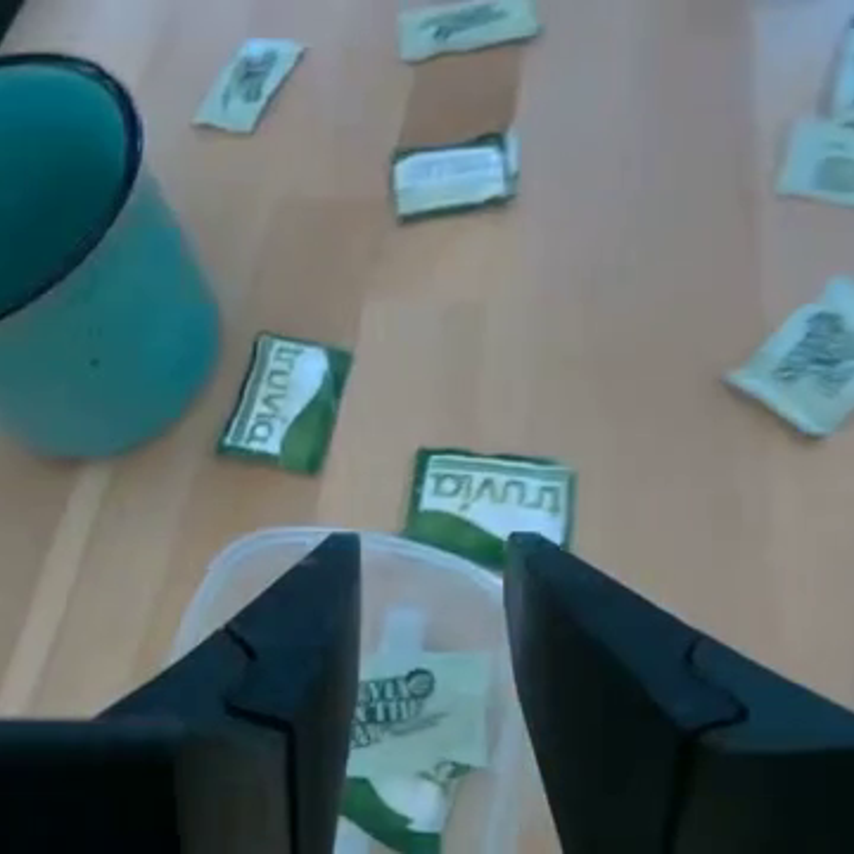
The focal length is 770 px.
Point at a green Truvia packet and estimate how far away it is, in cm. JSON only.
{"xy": [281, 423], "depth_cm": 27.6}
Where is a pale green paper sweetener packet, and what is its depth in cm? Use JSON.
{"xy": [845, 342], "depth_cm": 24.5}
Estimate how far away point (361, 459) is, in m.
0.265
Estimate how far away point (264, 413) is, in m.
0.279
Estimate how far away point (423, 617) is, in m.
0.233
